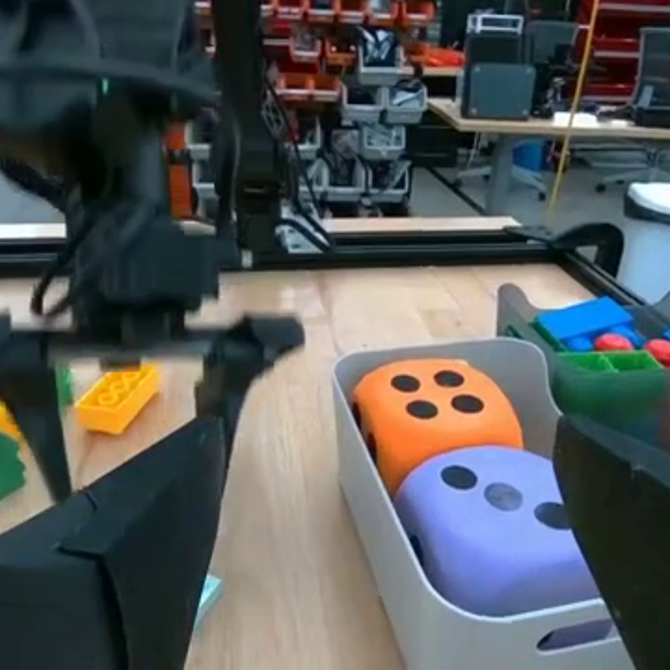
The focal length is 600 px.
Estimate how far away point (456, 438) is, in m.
0.301
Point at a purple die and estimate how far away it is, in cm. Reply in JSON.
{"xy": [479, 509], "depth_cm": 25.4}
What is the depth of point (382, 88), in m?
2.143
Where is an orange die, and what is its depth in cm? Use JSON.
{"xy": [434, 408], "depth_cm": 31.9}
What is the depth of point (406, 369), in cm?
35.2
